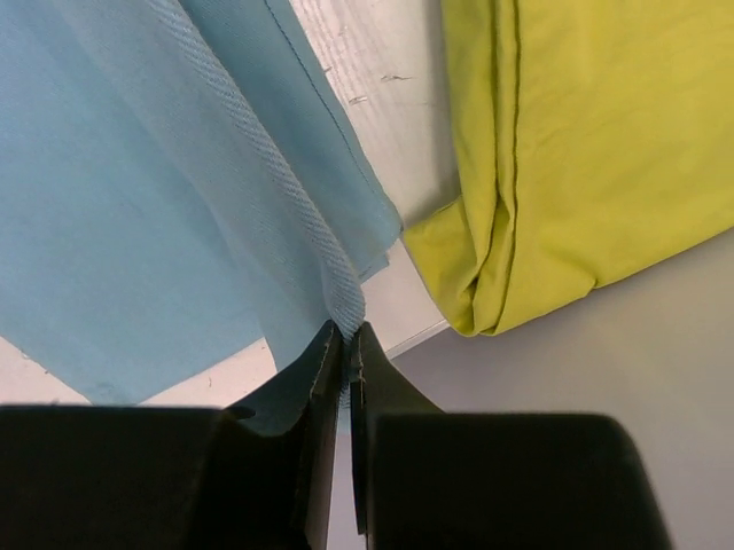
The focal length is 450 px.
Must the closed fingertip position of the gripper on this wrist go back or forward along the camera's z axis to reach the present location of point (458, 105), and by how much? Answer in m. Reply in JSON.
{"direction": "forward", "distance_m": 0.073}

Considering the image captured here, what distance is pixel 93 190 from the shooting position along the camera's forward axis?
0.241 meters

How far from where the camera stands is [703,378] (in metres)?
0.257

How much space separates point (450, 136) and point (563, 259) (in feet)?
0.364

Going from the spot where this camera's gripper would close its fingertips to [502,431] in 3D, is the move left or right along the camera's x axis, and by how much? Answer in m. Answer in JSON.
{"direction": "right", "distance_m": 0.017}

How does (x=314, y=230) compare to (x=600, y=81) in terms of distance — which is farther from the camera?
(x=600, y=81)

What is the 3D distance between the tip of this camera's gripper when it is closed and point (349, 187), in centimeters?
13.4

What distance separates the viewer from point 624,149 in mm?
263

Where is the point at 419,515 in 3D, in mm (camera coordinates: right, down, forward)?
(3, 16, 30)

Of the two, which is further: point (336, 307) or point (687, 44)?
point (687, 44)

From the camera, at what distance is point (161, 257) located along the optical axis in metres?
0.267

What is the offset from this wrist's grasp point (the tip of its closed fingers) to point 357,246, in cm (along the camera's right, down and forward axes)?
(0.0, -3.8, 12.9)

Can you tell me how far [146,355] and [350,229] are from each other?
161 millimetres

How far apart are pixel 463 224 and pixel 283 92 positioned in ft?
0.393

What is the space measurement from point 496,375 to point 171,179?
0.250m

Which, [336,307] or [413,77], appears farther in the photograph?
[413,77]

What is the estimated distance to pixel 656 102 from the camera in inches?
9.91

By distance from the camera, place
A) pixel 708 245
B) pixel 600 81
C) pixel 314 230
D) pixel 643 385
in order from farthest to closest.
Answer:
pixel 708 245 > pixel 643 385 > pixel 600 81 > pixel 314 230

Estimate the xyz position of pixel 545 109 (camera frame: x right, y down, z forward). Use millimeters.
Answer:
(89, -86, 223)

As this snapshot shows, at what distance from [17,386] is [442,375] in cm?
29.2

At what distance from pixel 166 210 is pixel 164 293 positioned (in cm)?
5.6

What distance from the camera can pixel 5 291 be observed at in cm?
25.9

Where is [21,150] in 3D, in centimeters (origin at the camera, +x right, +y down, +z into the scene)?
(-17.5, -6.6, 22.5)

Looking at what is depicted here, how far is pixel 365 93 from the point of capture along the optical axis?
24.6cm

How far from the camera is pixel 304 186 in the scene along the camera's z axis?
0.253 m

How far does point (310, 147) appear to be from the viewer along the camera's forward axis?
245 mm

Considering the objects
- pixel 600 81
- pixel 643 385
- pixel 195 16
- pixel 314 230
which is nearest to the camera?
pixel 314 230
